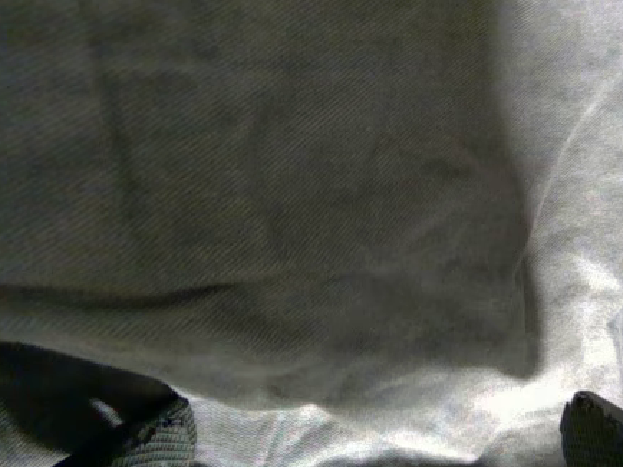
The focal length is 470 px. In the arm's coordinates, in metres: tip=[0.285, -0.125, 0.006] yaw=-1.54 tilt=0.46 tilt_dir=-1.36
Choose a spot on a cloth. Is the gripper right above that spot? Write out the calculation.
Cloth: pixel (385, 216)
Going straight down, the gripper lands at: (343, 375)
Gap right in the image ≈ 0.012 m
Gap up in the image ≈ 0.036 m
Image right, in the arm's axes = (cos(yaw), sin(yaw)) = (cos(-1.54), sin(-1.54)) = (0.031, -1.000)
Image up, in the arm's axes = (-sin(yaw), cos(yaw)) = (1.000, 0.031)
Move = gap right × image right + gap up × image up = 0.012 × (0.031, -1.000) + 0.036 × (1.000, 0.031) = (0.036, -0.011) m
Goal = tip + move = (0.285, -0.125) + (0.036, -0.011) = (0.321, -0.136) m
Length of the move = √(0.036² + (-0.011)²) = 0.038 m
Lined up (within 0.02 m)? 0.038 ≥ 0.02, so no
